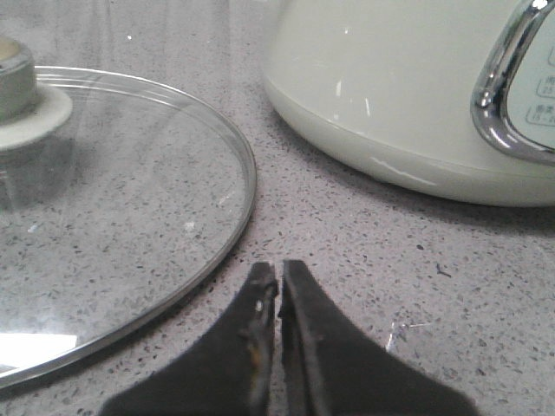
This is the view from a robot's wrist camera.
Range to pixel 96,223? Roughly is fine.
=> roughly 20 centimetres
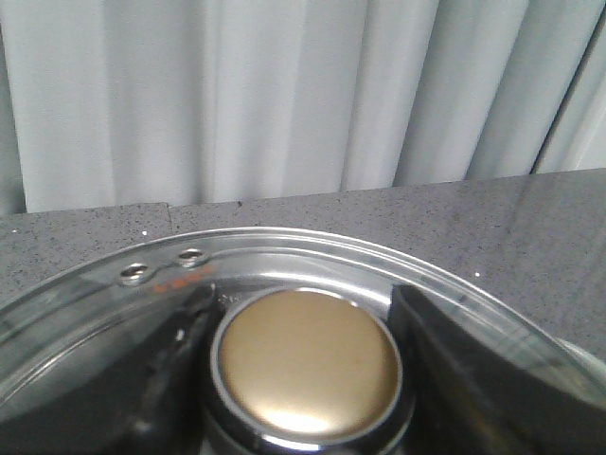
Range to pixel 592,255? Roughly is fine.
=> roughly 53 centimetres
